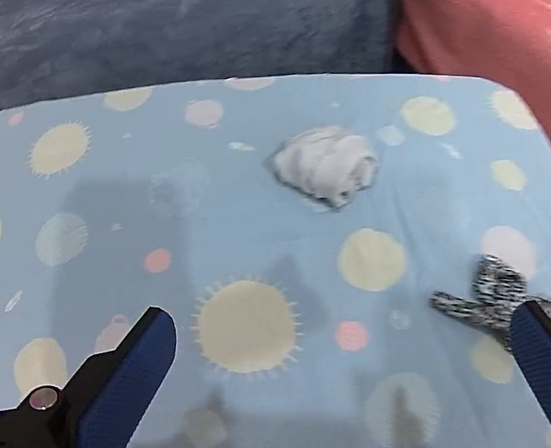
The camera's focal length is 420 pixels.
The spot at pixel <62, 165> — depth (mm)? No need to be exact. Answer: Approx. 331 mm.
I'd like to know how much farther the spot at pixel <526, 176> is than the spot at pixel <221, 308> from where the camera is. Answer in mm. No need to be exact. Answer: Approx. 55 mm.
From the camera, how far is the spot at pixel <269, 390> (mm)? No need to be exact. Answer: Approx. 233 mm.
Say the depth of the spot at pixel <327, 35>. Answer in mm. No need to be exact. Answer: Approx. 596 mm.
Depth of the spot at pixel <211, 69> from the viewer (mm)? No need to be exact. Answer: Approx. 529 mm.
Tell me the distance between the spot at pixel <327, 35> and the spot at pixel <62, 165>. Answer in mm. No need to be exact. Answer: Approx. 442 mm.
